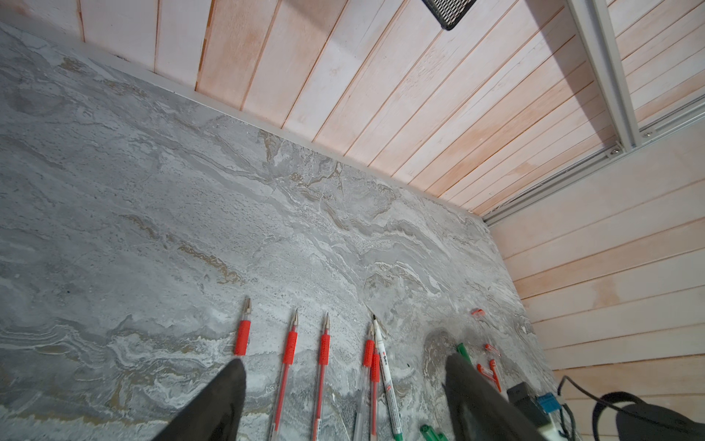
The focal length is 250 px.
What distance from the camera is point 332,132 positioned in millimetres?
471

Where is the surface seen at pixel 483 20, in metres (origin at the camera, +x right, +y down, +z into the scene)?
(0.201, -0.281, 0.362)

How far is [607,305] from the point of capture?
0.61 m

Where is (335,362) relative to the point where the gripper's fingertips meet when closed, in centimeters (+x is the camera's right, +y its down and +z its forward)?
(-1.3, 9.9, 19.4)

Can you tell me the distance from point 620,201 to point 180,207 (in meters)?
0.92

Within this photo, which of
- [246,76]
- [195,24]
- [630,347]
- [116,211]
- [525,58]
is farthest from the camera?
[630,347]

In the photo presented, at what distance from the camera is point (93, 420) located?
0.17 metres

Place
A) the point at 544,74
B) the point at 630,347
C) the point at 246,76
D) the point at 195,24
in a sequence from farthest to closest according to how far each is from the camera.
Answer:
the point at 630,347 → the point at 544,74 → the point at 246,76 → the point at 195,24

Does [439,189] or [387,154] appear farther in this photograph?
[439,189]

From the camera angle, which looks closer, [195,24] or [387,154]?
[195,24]

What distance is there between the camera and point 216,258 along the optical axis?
261 millimetres

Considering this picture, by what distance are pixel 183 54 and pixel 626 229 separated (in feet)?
3.15

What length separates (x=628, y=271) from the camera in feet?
1.93

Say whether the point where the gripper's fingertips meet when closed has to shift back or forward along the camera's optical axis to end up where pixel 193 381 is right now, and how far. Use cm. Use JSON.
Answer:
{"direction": "forward", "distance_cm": 11.2}

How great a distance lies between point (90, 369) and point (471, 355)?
1.655 feet

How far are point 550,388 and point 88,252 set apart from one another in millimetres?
845

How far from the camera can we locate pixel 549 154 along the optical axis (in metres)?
0.63

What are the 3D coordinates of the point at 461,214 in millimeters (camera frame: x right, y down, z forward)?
(325, -29, 702)

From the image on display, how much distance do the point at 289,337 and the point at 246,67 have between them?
0.35 m

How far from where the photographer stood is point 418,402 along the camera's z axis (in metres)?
0.33

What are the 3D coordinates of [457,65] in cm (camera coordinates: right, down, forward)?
(18.5, -24.9, 41.0)

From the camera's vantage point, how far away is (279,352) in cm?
25.9

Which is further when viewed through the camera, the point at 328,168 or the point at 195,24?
the point at 328,168

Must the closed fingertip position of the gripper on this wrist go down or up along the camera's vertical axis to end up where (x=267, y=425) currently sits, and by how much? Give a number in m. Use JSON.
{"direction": "down", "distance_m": 0.119}

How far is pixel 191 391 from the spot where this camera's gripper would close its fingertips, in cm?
18.5

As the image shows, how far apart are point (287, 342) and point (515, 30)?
526mm

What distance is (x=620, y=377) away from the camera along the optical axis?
579 millimetres
